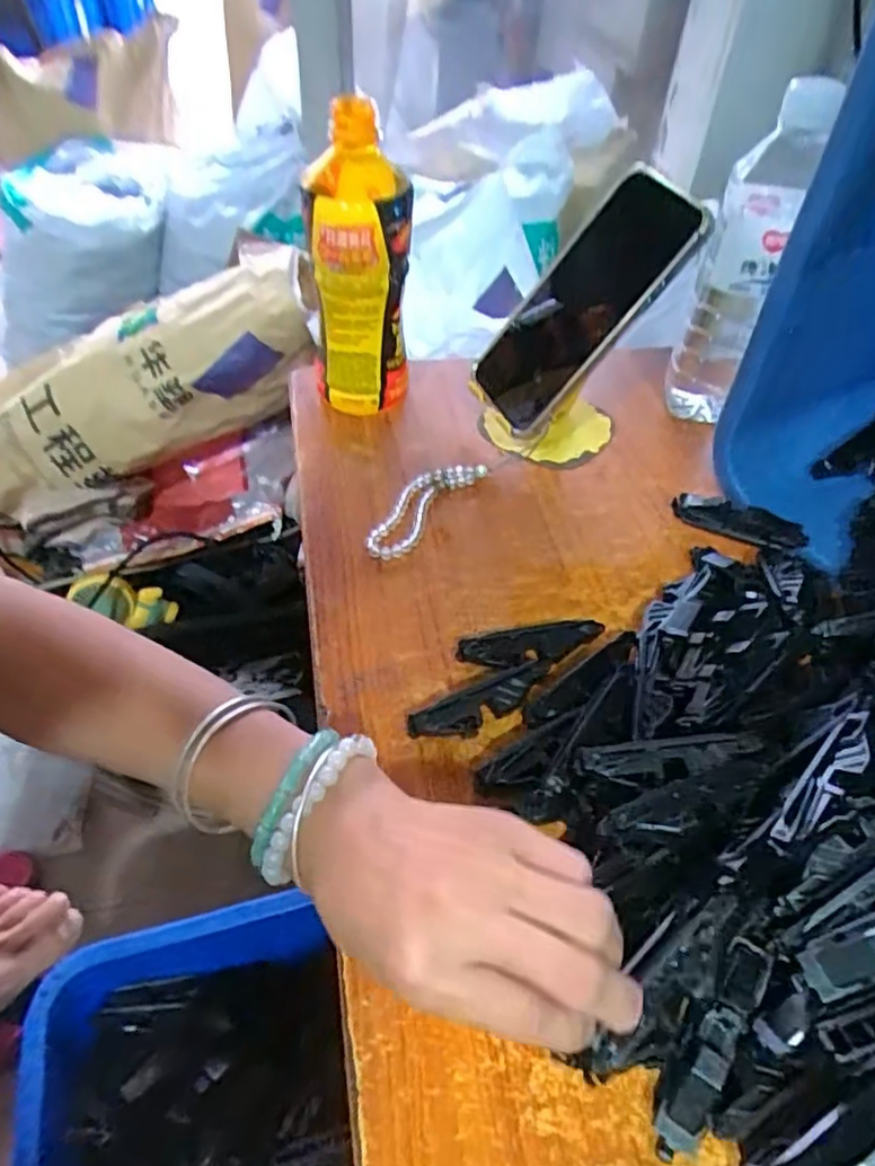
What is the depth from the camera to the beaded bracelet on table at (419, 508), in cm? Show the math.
Edge pixels: (376, 560), (473, 464)
True size across the view ≈ 8.9 cm
Apparent size = √((473 − 376)² + (560 − 464)²) = 136 px
Focal length ≈ 710 px
Distance from the camera = focal length × true size / apparent size = 710 × 8.9 / 136 = 46.5 cm
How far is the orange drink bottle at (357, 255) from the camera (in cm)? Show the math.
Edge pixels: (357, 95), (357, 416)
True size across the view ≈ 21.6 cm
Apparent size = 416 − 95 = 321 px
Distance from the camera = focal length × true size / apparent size = 710 × 21.6 / 321 = 47.8 cm
